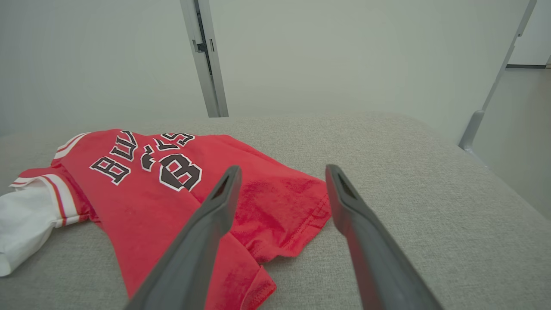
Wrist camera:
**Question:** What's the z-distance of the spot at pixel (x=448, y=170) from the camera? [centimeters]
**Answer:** 29.0 centimeters

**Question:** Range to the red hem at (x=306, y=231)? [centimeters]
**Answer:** 20.6 centimeters

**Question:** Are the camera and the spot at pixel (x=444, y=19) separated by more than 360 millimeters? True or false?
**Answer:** true

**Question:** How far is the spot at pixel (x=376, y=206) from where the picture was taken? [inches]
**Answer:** 9.4 inches

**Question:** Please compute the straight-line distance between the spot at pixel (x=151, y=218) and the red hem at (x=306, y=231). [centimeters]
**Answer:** 14.9 centimeters

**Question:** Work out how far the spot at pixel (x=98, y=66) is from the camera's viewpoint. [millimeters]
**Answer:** 687 millimeters

